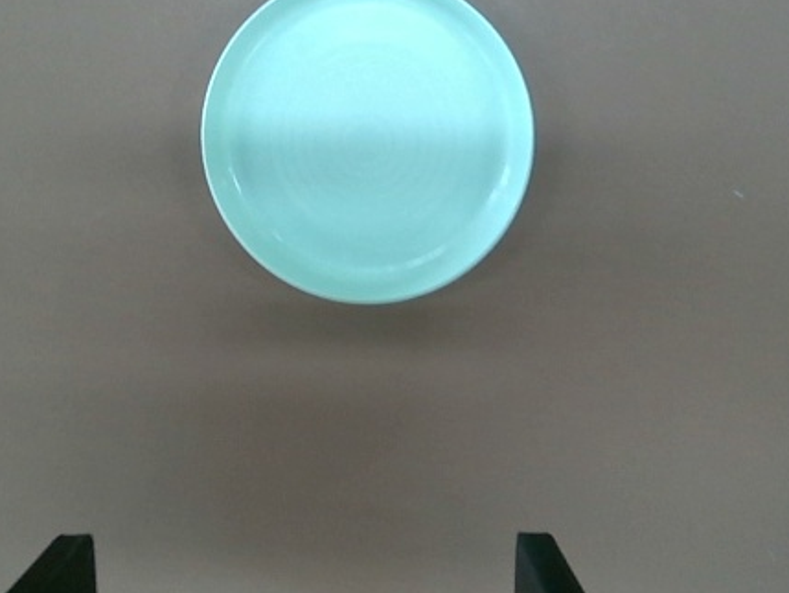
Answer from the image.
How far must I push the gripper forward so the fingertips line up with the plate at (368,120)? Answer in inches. 10.1 in
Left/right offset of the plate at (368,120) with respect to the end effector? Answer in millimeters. 20 mm right
